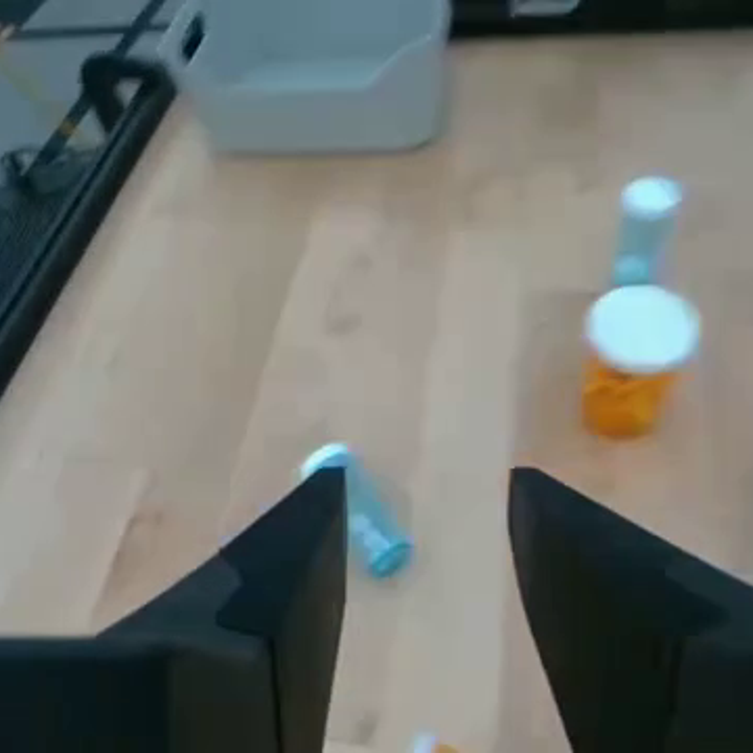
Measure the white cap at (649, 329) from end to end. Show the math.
True size: about 4.7 cm
Edges: (584, 329), (699, 329)
Size in the image = 699 - 584 = 115 px
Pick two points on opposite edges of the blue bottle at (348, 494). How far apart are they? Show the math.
True size: about 6.5 cm
Edges: (319, 451), (398, 569)
Size in the image = sqrt((398 - 319)^2 + (569 - 451)^2) = 142 px
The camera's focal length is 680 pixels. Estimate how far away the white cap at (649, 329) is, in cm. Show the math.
Depth = focal length * true size / size in the image = 680 * 4.7 / 115 = 27.8 cm
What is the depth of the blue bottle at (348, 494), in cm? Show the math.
Depth = focal length * true size / size in the image = 680 * 6.5 / 142 = 31.1 cm
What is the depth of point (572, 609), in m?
0.081
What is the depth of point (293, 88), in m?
0.454
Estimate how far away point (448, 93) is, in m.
0.524
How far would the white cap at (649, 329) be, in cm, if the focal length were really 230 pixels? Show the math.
Depth = focal length * true size / size in the image = 230 * 4.7 / 115 = 9.4 cm
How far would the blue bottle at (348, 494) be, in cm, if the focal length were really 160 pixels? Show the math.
Depth = focal length * true size / size in the image = 160 * 6.5 / 142 = 7.3 cm
